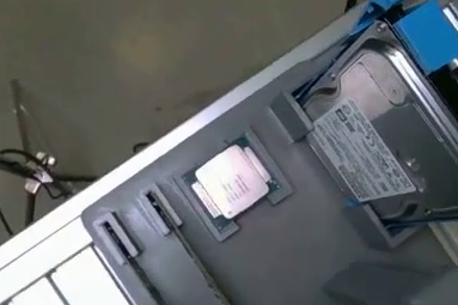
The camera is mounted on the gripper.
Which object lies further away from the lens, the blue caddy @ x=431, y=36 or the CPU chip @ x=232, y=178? CPU chip
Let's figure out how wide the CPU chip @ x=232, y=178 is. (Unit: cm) 4.9
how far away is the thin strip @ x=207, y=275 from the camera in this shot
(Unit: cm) 32.3
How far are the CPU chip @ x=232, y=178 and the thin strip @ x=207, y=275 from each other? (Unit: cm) 6.9
